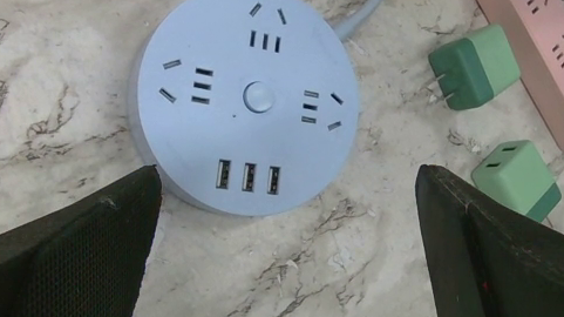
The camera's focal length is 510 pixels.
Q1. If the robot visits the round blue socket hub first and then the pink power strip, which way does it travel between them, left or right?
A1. Right.

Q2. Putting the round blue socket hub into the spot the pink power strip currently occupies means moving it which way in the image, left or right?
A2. Right.

